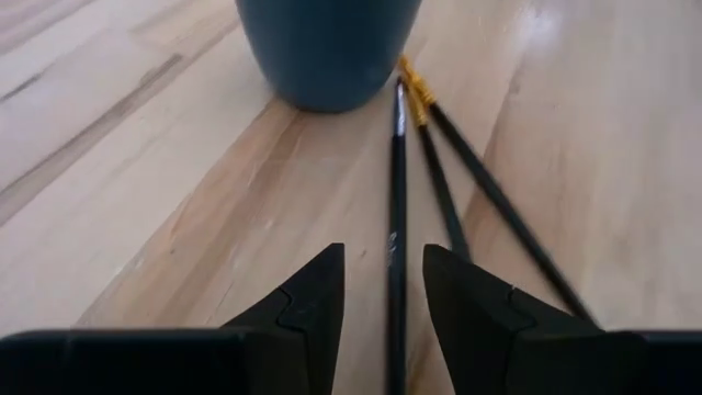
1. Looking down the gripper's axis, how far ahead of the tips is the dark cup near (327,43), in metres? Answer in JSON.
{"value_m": 0.033}
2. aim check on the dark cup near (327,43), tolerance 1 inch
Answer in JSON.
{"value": false}
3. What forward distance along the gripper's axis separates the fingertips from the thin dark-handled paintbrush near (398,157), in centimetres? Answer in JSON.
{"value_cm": 4.3}
